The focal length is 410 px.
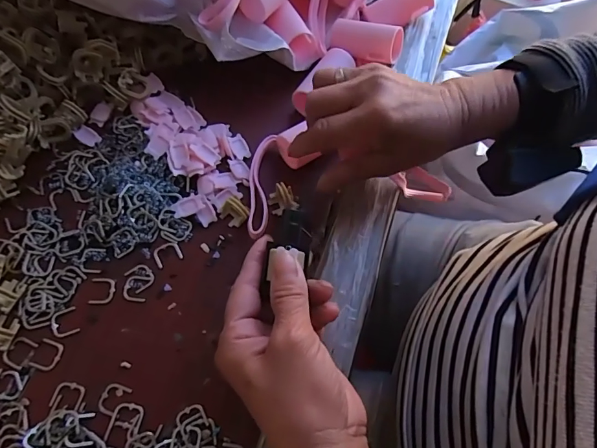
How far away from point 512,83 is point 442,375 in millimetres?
208

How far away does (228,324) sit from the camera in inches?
8.74

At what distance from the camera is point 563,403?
0.159 metres

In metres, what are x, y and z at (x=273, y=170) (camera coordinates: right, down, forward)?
(-0.022, -0.047, 0.361)

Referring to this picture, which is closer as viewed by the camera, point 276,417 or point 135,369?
point 276,417

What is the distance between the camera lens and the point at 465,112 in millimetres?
275

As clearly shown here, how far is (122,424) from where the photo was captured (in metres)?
0.264

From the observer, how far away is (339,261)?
0.306m

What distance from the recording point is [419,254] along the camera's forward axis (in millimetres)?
426

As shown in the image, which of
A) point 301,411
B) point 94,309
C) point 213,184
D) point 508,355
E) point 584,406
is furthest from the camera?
point 213,184

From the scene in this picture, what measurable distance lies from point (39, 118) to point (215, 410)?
258 mm

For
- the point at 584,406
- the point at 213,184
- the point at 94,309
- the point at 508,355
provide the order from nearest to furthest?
the point at 584,406, the point at 508,355, the point at 94,309, the point at 213,184

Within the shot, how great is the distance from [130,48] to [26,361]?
25.7cm

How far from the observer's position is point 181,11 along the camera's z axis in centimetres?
34.3

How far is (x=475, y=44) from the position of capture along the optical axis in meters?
0.649

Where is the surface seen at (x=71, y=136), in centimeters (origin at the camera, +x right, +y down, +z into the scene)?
(-18.6, -7.2, 34.0)

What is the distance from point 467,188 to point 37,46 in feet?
1.505

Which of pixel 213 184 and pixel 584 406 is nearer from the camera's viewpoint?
pixel 584 406

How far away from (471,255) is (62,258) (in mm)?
326

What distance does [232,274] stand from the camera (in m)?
0.315

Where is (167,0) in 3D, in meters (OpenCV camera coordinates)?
(-0.103, -0.176, 0.326)

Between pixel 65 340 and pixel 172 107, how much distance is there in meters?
0.200
